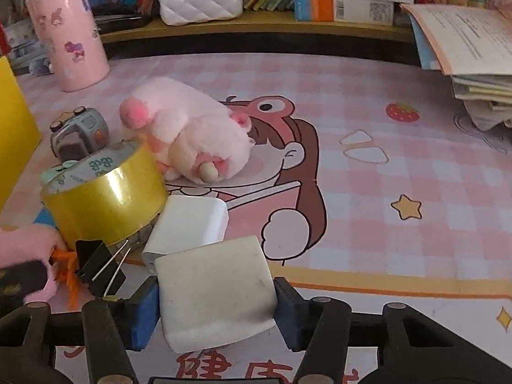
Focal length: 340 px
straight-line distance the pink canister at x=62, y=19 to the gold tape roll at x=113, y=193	34.1 centimeters
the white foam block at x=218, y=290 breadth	4.5 centimeters
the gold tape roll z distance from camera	19.6 centimeters
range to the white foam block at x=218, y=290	12.9 centimeters
